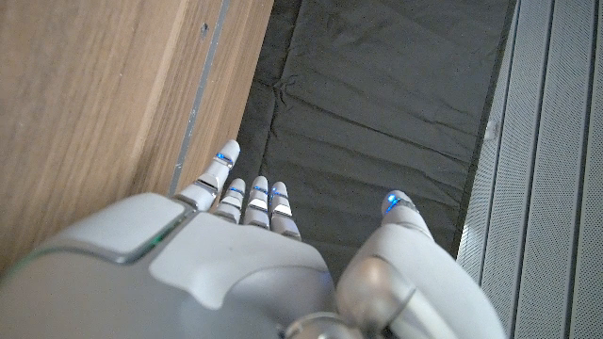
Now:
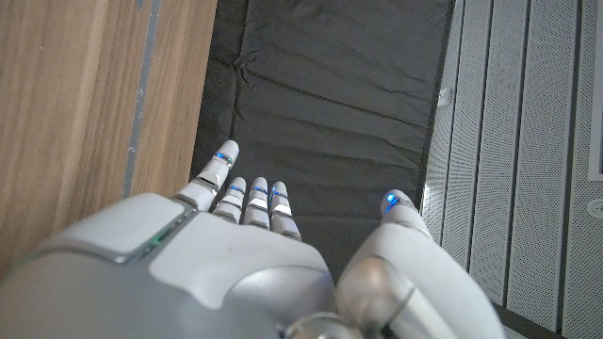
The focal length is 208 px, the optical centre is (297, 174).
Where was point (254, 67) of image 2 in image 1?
[293, 90]
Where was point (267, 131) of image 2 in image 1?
[299, 152]
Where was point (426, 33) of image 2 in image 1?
[474, 65]
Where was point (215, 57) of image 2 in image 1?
[257, 79]
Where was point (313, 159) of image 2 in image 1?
[343, 185]
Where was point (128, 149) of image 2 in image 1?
[175, 165]
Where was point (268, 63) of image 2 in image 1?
[307, 87]
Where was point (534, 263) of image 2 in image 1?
out of view
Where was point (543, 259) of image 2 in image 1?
out of view
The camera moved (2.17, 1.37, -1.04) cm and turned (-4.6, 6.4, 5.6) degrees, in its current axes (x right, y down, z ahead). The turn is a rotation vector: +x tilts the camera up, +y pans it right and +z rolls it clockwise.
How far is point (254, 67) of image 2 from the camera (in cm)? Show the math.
In image 1: (293, 90)
Lens distortion: small, but non-square pixels can throw off triangulation
Estimated depth ≈ 63.0 cm
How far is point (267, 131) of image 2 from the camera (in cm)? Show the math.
In image 1: (299, 152)
Lens distortion: small
With the camera's turn undone = (299, 152) rotated by (4.6, -6.4, -5.6) degrees = (273, 136)
Shift in x = 273 − 267 = 6 px, too small to triangulate
Estimated depth ≈ 64.9 cm
